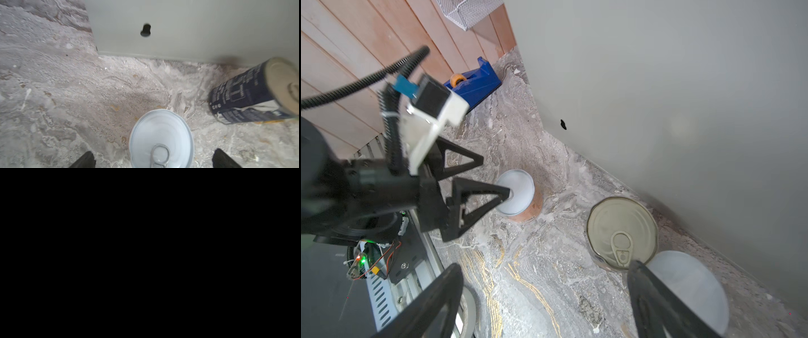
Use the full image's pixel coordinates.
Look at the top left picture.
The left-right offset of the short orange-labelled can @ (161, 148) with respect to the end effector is 11 mm right.
